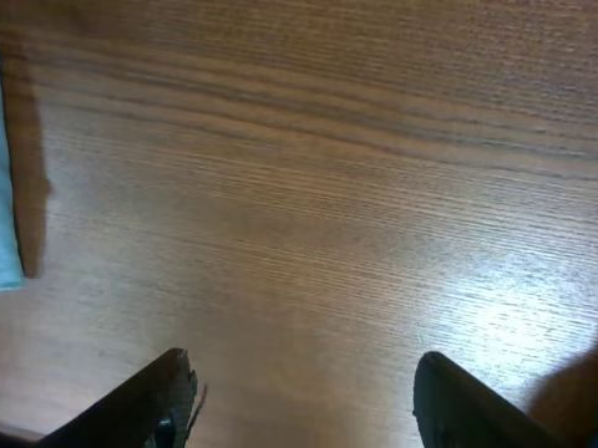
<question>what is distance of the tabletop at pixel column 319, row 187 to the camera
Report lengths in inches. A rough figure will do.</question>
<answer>Somewhere near 8 in.</answer>
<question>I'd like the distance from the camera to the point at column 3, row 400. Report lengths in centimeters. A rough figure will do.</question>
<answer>Somewhere near 35 cm.</answer>
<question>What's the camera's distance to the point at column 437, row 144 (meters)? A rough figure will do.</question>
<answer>Its depth is about 0.19 m.</answer>
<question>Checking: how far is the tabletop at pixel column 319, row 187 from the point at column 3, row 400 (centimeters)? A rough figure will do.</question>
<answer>The distance is about 35 cm.</answer>
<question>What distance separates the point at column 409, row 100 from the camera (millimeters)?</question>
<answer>That's 188 mm.</answer>
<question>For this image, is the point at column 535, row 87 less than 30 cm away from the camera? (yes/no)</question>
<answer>yes</answer>
